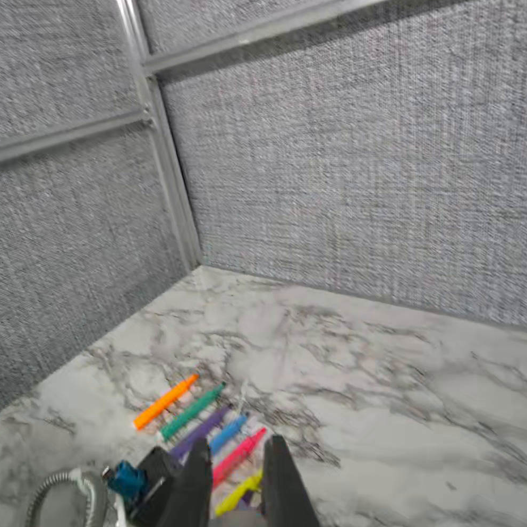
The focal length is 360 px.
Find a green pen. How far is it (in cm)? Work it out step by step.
Location: (208, 397)
Edges: (161, 437), (223, 382)
Size in the image = sqrt((223 - 161)^2 + (437 - 382)^2) = 83 px
Real size: about 11.5 cm
Distance from the camera = focal length * real size / size in the image = 360 * 11.5 / 83 = 49.9 cm
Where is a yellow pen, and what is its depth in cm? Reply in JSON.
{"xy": [251, 484], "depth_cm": 7.5}
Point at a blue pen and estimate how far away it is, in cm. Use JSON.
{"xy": [226, 435], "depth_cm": 47.2}
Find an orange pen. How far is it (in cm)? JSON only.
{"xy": [147, 415], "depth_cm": 53.1}
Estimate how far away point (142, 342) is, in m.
0.719
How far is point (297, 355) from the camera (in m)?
0.590
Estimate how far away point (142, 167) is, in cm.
87.5
